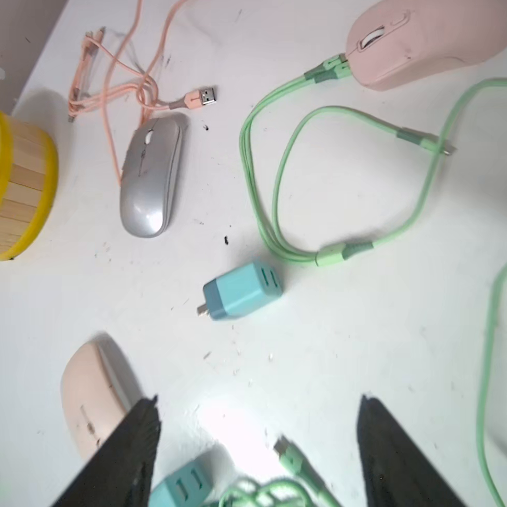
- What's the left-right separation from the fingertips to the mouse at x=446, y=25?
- Just about 119 mm to the right.
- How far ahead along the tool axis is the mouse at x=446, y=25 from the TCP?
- 192 mm in the pointing direction.
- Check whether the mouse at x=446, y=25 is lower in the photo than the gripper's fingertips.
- No.
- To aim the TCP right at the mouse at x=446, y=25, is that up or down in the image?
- Needs to go up.
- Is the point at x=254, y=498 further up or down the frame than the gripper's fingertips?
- The point at x=254, y=498 is further down in the frame.
